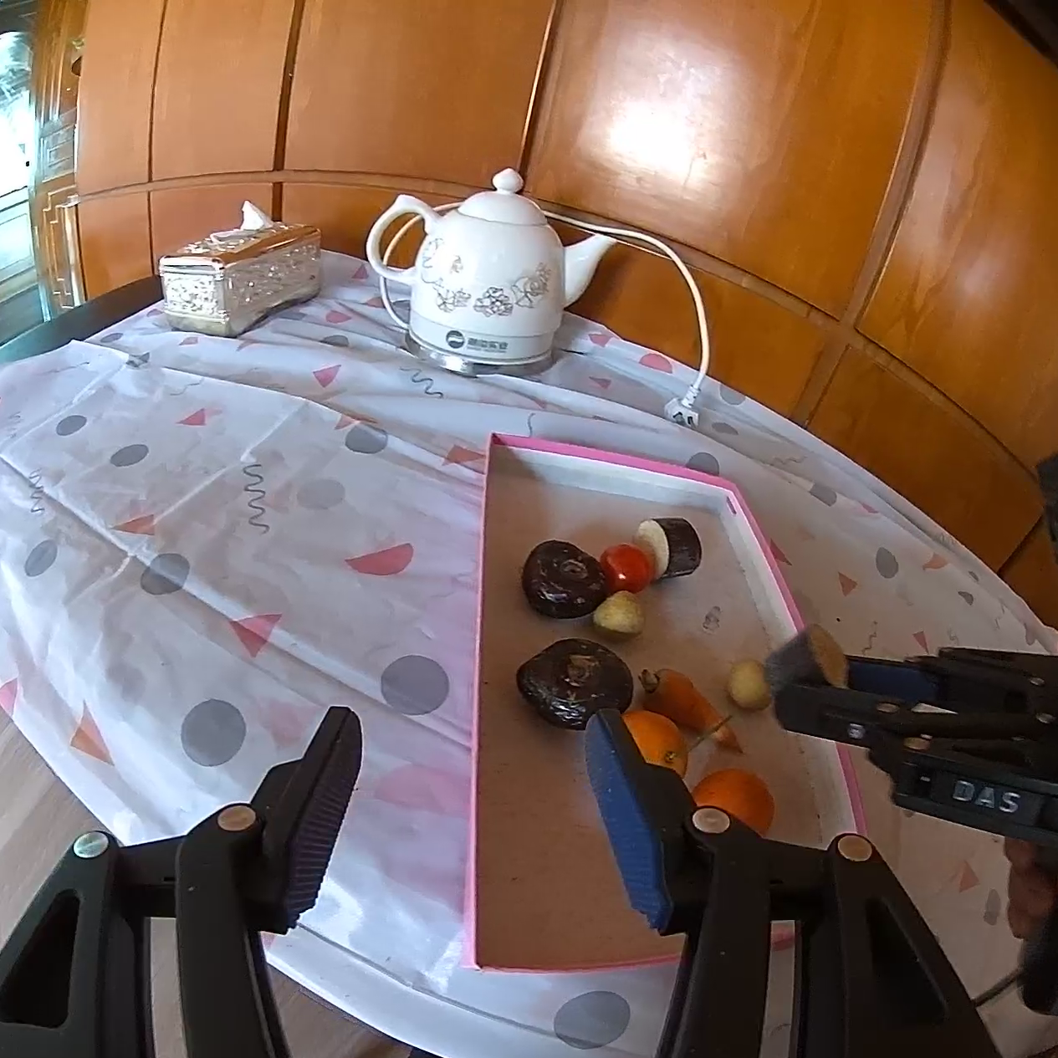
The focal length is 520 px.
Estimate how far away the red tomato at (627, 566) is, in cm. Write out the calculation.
Physical size ≈ 2.8 cm
Endpoints: (619, 544), (637, 592)
Size in pixels = √((637 − 619)² + (592 − 544)²) = 51 px
Distance = focal length × physical size / size in pixels = 520 × 2.8 / 51 = 28.5 cm
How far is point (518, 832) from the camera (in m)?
0.189
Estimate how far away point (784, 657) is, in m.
0.169
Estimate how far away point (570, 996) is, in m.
0.151
